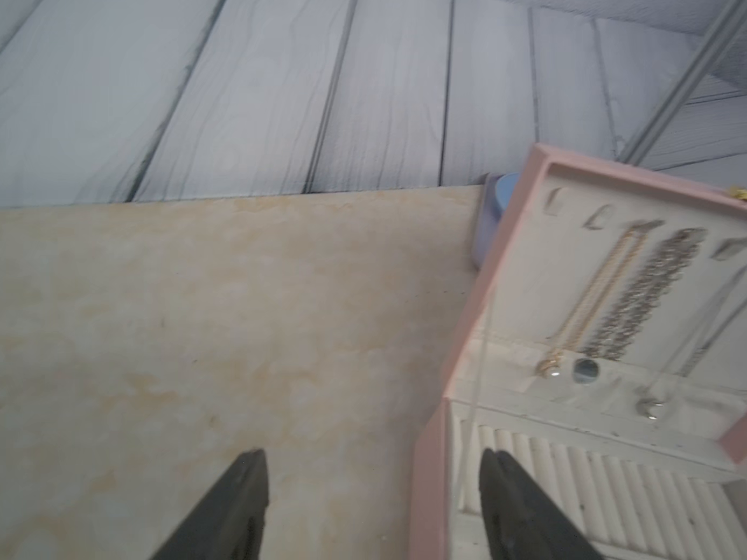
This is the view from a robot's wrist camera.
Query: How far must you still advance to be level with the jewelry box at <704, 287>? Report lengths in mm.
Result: 135
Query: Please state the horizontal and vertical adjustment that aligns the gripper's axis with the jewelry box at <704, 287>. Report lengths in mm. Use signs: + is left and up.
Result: -219, -33
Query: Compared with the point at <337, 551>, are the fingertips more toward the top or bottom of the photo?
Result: top
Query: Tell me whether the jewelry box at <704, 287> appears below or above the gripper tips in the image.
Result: above
